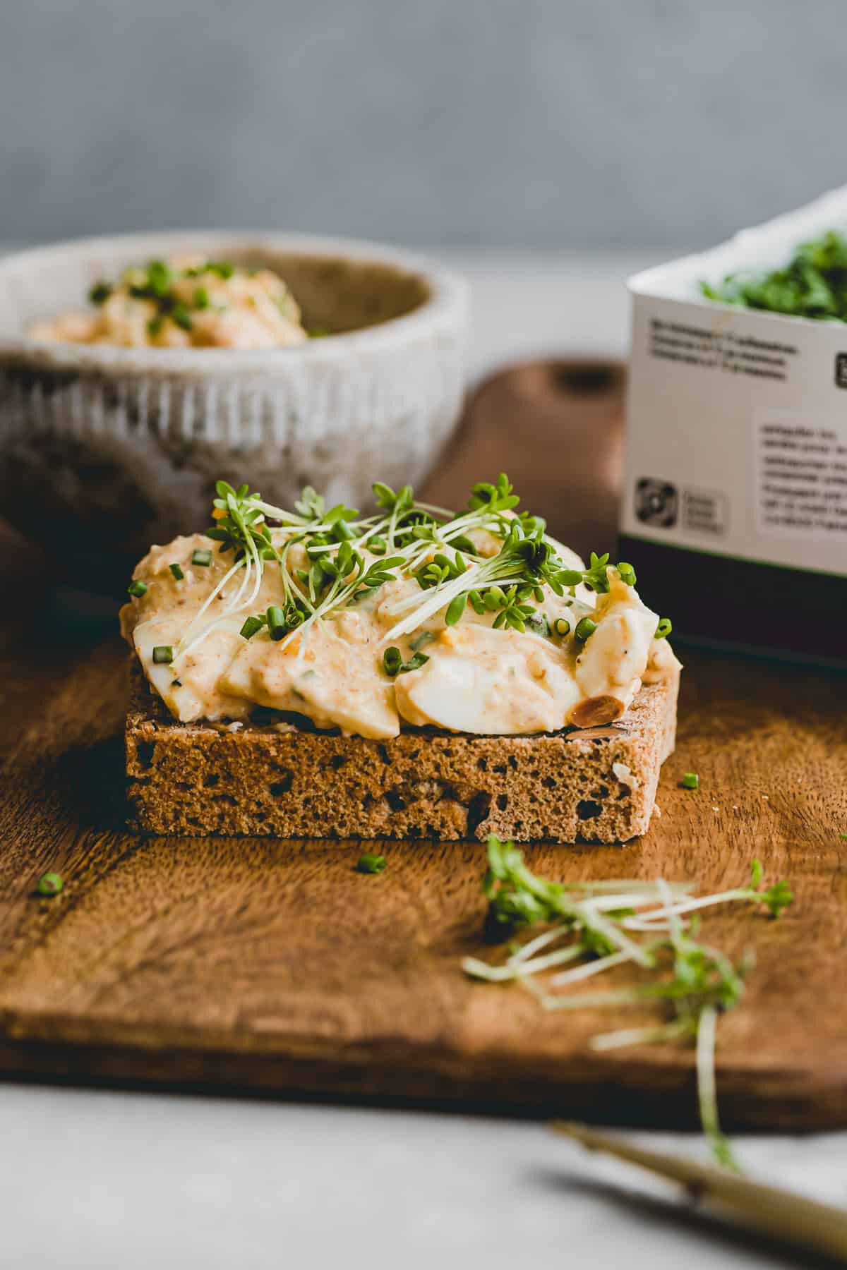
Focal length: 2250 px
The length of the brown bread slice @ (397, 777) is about 10.0 cm.
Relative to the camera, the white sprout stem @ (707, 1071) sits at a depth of 36.2 cm.
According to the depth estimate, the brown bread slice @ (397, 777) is 42.8 cm from the camera.
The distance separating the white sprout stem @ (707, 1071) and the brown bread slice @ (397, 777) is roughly 9.4 cm.
